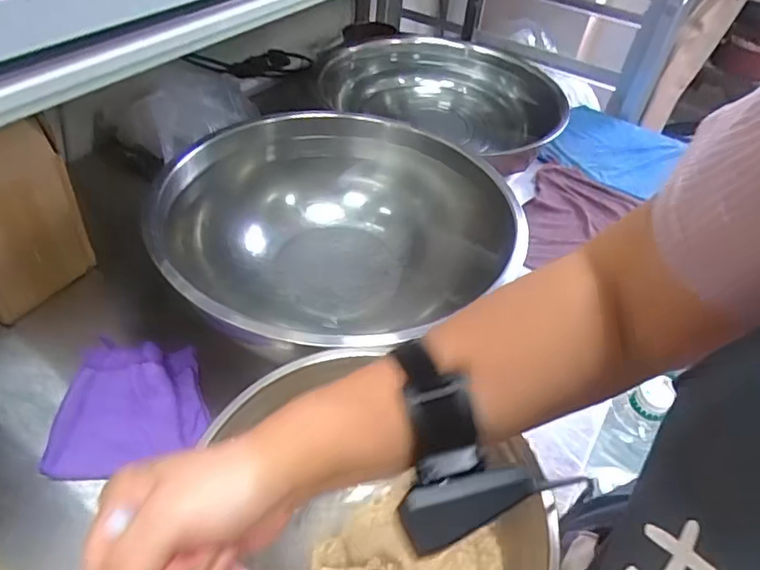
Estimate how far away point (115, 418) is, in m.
0.52
